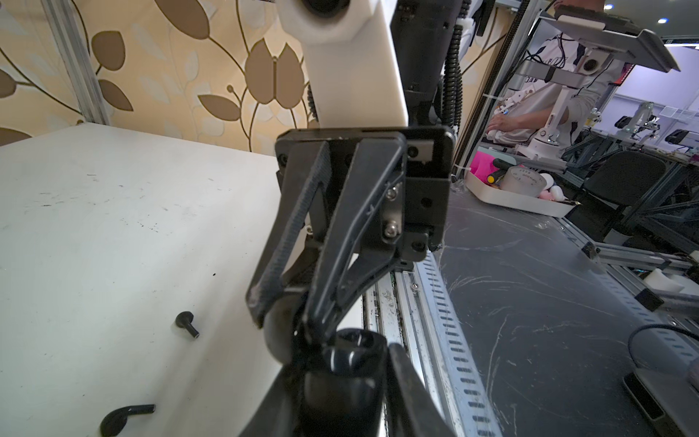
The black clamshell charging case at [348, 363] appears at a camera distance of 7 cm.
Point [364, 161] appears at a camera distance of 11 cm.
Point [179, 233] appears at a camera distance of 37 cm.
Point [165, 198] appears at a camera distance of 43 cm.
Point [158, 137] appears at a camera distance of 63 cm.
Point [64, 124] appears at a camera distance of 60 cm.
